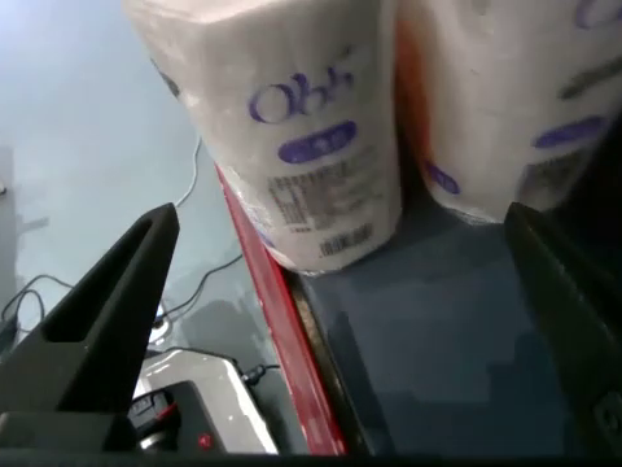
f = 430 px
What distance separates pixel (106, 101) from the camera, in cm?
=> That's 152.1 centimetres.
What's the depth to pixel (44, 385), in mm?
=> I'd estimate 67 millimetres.
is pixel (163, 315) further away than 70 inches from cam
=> No
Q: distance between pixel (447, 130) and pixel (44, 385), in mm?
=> That's roughly 165 millimetres.
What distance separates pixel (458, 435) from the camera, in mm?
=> Pixel (458, 435) sits about 185 millimetres away.
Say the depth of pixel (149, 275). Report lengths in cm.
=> Close to 10.0 centimetres.
